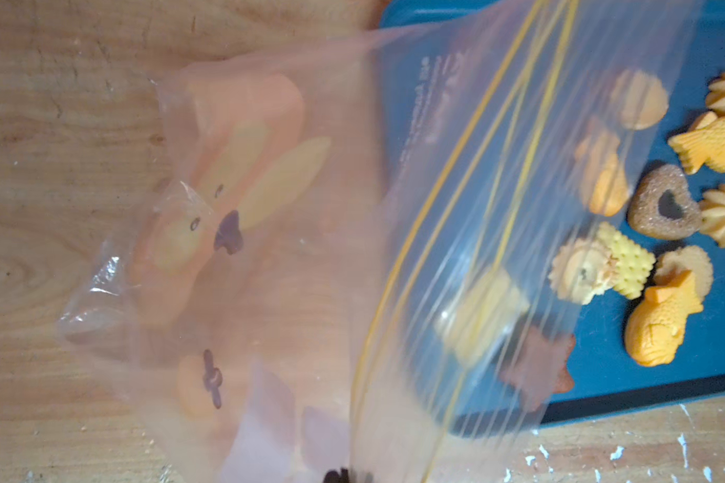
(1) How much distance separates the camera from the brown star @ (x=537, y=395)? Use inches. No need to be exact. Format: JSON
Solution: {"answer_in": 9}
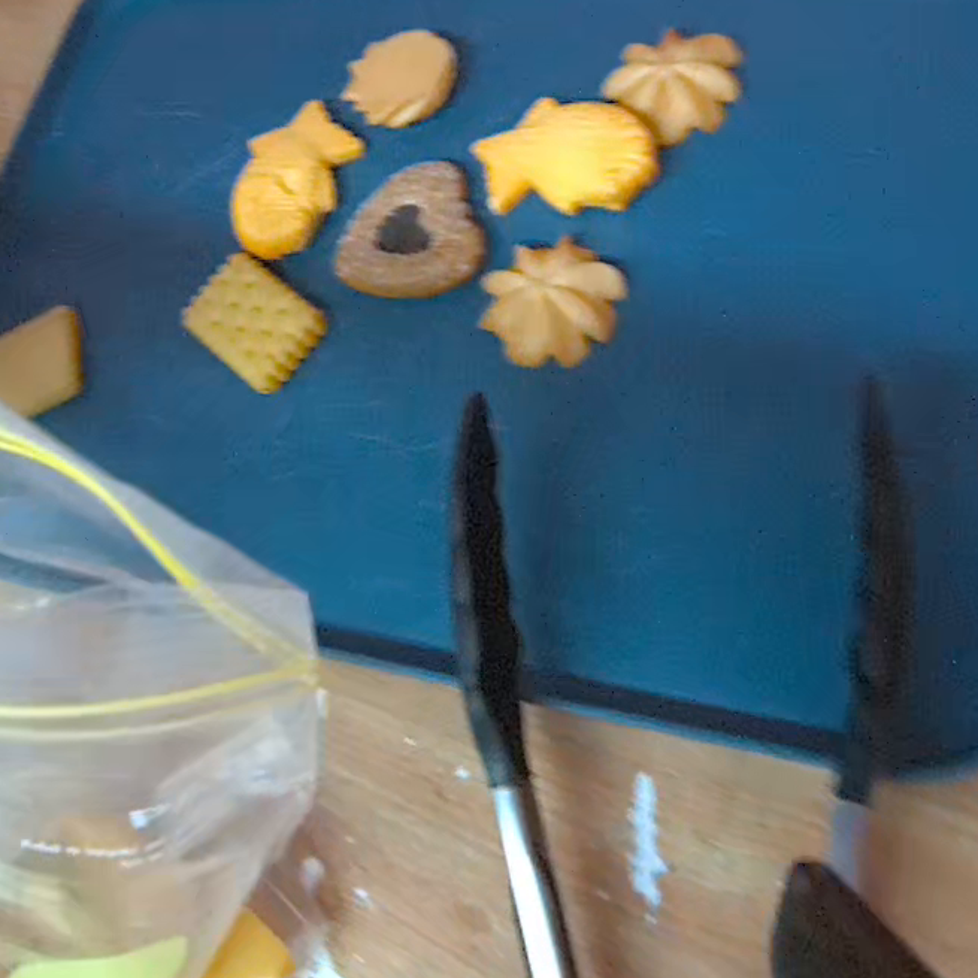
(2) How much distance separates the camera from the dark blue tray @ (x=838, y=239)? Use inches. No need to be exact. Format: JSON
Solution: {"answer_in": 12}
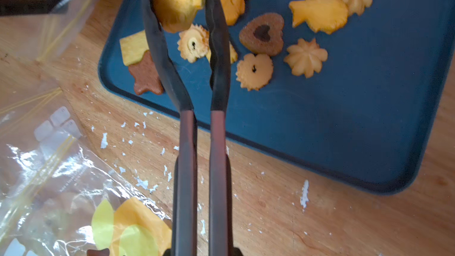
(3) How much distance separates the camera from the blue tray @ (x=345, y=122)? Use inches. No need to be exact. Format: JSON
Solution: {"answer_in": 9}
